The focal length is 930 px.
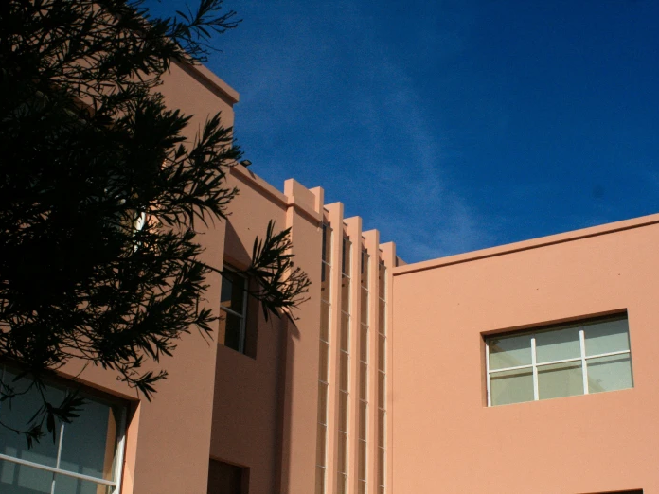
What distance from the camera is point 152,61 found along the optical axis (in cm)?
566

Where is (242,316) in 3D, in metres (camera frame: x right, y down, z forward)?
(-1.19, 0.96, 12.83)

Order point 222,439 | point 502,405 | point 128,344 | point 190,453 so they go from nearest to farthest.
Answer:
point 128,344, point 190,453, point 222,439, point 502,405

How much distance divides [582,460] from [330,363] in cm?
388

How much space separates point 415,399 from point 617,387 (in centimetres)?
319

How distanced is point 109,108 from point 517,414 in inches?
394

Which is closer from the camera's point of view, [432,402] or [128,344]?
[128,344]

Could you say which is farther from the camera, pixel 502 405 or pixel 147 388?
pixel 502 405

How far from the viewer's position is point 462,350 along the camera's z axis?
1489 cm

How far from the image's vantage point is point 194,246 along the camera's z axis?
216 inches

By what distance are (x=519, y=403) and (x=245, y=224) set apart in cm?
499

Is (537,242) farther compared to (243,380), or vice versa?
(537,242)

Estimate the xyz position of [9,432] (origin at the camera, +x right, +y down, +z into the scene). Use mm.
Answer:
(-2753, 1595, 8047)

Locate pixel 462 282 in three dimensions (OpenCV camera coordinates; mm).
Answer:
(2193, 585, 15355)

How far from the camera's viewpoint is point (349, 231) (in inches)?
602

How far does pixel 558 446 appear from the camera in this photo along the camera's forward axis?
44.5ft

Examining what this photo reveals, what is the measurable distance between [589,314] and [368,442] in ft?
12.7

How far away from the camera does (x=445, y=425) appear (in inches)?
574

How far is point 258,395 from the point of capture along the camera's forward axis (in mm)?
12474

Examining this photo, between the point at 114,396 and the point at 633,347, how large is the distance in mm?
7802

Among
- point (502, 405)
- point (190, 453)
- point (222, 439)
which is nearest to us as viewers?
point (190, 453)

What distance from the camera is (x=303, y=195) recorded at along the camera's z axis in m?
14.5

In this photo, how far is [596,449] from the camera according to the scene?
43.6 feet
